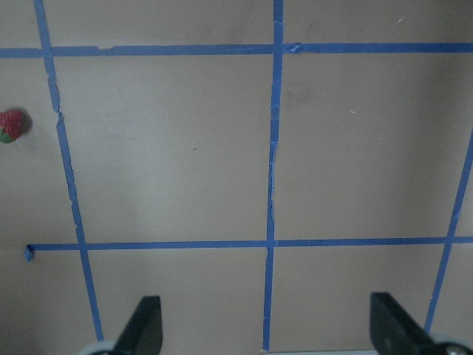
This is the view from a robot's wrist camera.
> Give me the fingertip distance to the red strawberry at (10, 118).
350 millimetres
